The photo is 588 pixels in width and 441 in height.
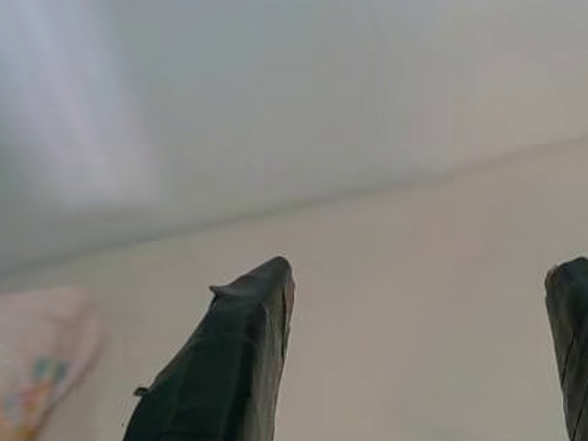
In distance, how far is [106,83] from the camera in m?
0.862

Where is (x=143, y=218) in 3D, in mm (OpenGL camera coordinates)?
(-230, 4, -946)

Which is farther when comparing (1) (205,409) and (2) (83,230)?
(2) (83,230)

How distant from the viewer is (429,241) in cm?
77.4

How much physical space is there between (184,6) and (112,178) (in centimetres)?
27.4

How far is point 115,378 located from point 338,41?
53.1 cm

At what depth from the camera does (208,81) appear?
864mm

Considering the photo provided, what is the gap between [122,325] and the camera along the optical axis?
2.566 ft

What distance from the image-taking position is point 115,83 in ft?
2.828

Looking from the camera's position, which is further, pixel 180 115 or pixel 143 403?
pixel 180 115

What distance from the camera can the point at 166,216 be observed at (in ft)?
3.110

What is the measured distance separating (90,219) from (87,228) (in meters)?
0.016

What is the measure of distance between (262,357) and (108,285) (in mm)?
833

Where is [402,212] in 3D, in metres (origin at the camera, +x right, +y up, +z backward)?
(0.158, 0.012, -0.856)

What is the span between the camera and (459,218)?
0.808m

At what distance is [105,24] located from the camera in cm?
83.5

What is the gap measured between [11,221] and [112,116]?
0.225 meters

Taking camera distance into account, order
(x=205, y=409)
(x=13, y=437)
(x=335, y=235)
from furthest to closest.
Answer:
(x=335, y=235)
(x=13, y=437)
(x=205, y=409)

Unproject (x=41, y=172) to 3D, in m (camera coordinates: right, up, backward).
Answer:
(-0.364, 0.070, -0.906)

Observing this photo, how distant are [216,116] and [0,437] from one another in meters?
0.490

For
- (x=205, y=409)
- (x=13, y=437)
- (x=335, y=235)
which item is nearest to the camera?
(x=205, y=409)

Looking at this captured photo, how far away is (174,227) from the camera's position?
3.140 feet

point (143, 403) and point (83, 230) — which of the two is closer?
point (143, 403)
